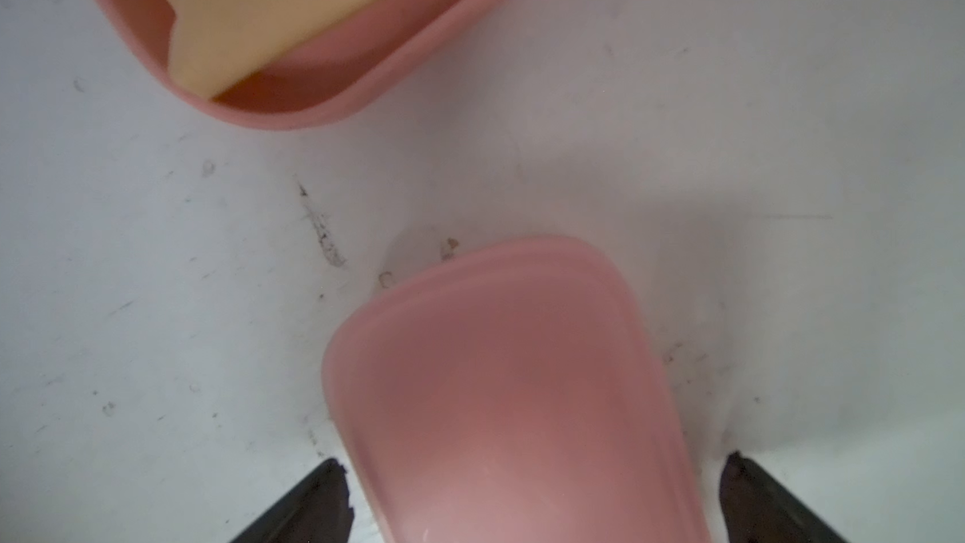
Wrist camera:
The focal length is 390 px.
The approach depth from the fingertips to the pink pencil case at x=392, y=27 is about 1.3 inches.
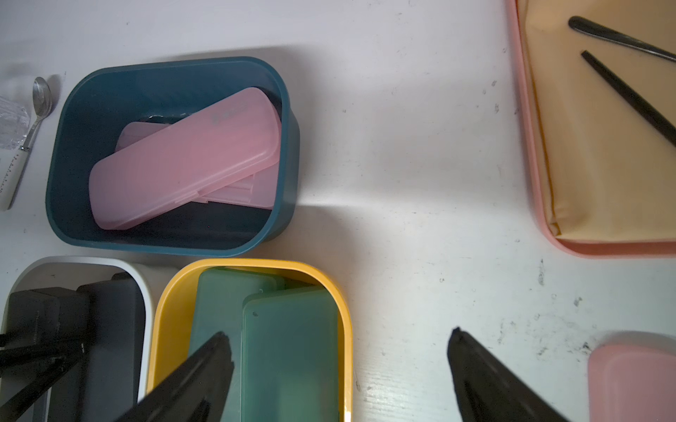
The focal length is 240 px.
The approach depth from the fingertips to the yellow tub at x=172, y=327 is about 2.9 inches.
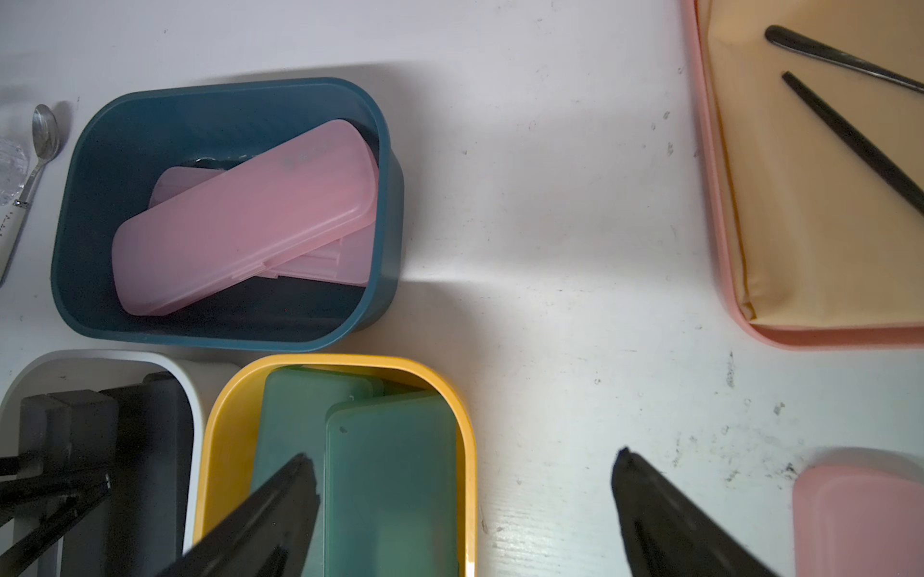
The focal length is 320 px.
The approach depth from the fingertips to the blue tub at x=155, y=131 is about 8.5 inches.
